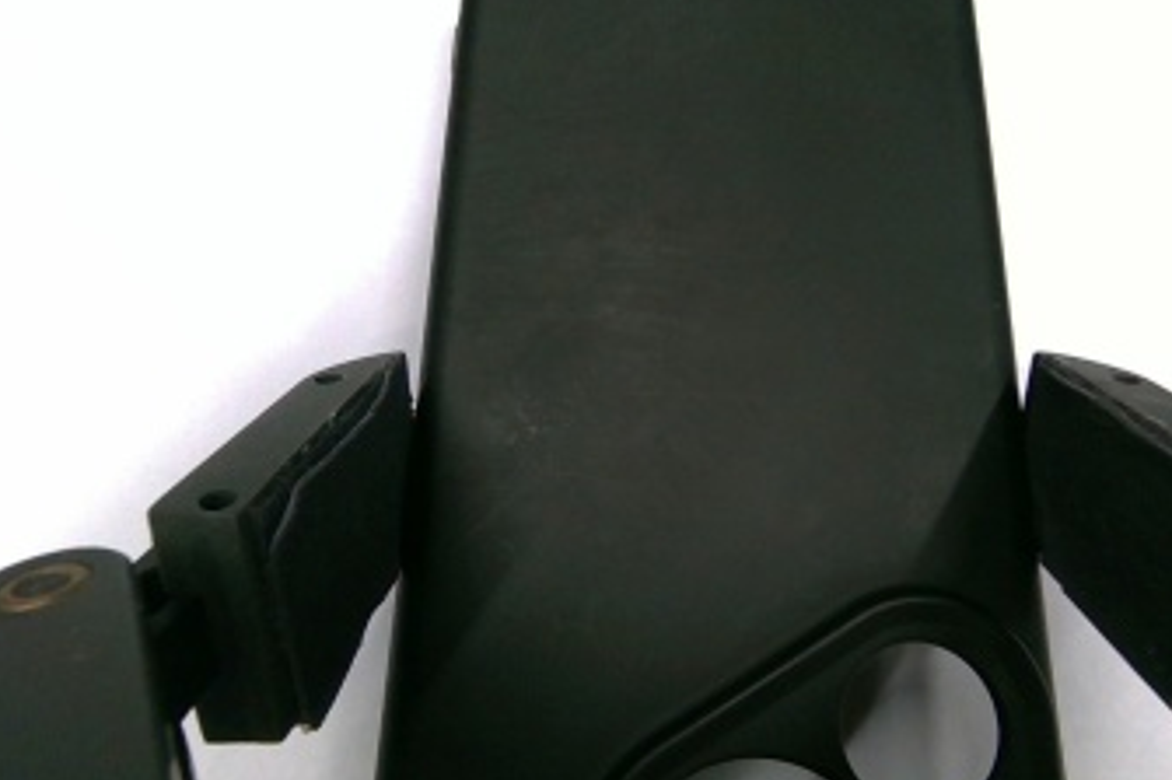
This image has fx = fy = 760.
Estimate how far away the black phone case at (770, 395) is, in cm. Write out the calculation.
Physical size ~ 7.1 cm
Opposite edges: (421, 395), (1016, 395)
Size in pixels = 1016 - 421 = 595 px
Distance = focal length * physical size / size in pixels = 760 * 7.1 / 595 = 9.1 cm
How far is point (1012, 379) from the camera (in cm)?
9.2
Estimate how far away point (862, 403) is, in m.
0.089
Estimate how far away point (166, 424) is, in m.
0.113
